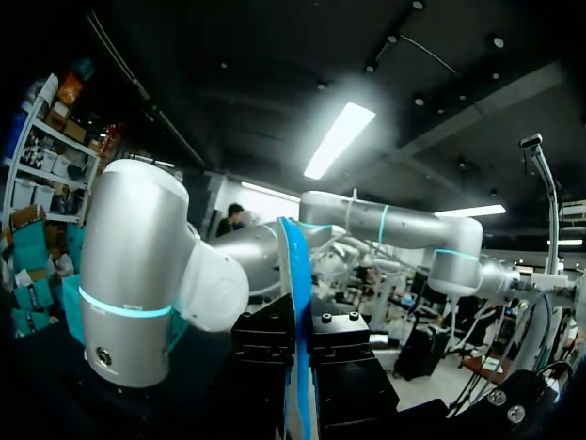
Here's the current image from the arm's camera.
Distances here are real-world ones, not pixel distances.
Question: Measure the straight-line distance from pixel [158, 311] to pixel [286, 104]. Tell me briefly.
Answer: It comes to 286 cm.

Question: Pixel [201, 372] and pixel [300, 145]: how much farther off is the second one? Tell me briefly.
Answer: Pixel [300, 145] sits 305 cm further back.

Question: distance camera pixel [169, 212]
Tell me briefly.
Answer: 12 cm from the camera.

